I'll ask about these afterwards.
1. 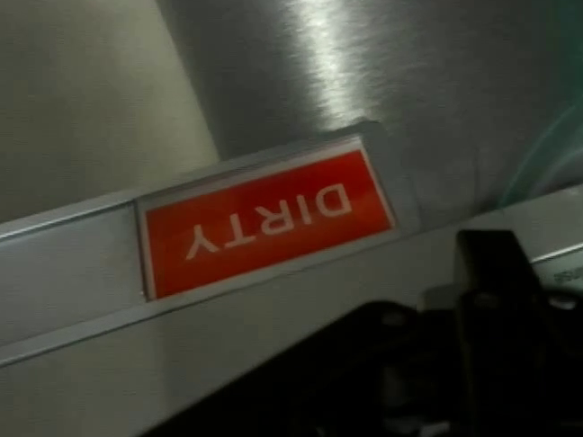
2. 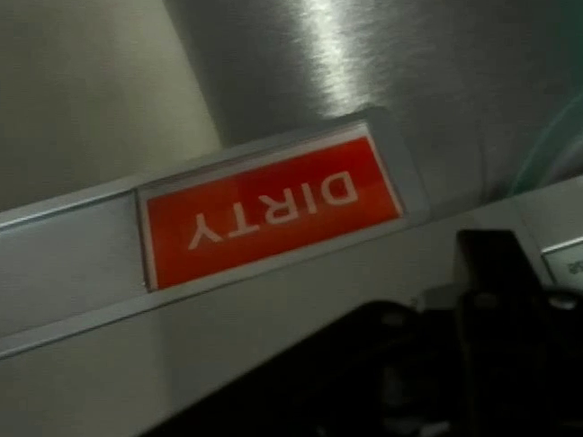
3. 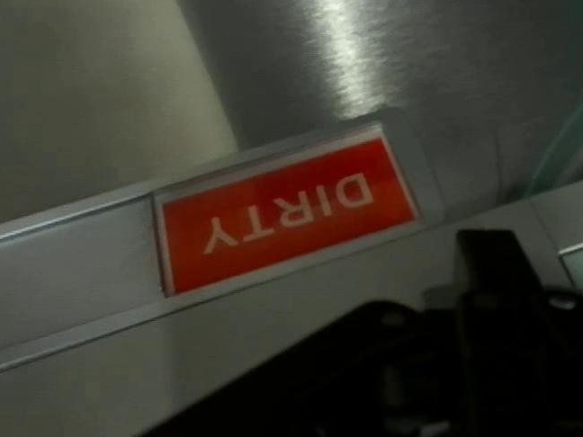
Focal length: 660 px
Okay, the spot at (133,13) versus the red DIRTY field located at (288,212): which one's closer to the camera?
red DIRTY field located at (288,212)
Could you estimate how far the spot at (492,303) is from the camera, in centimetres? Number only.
12.3
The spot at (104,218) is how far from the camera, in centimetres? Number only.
21.8
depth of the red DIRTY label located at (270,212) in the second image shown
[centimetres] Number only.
20.7
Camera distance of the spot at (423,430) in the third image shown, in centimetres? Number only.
12.5
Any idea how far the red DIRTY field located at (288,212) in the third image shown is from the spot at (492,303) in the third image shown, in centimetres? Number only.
9.4
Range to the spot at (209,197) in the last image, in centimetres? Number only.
21.5
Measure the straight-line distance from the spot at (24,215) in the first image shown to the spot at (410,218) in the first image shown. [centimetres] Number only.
13.2
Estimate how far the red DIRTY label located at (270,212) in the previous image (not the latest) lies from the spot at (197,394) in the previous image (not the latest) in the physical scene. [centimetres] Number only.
6.0
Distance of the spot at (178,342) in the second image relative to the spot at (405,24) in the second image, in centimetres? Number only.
15.0
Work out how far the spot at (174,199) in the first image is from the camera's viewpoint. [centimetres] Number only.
22.4
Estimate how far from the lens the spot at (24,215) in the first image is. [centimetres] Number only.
23.7
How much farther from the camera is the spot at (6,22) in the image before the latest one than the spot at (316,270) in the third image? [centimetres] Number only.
10.6
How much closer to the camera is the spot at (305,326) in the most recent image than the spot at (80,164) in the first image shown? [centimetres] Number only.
7.0
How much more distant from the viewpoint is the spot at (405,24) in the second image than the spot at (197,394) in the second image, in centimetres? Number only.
7.9
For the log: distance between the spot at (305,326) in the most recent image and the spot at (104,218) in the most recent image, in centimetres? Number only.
8.0
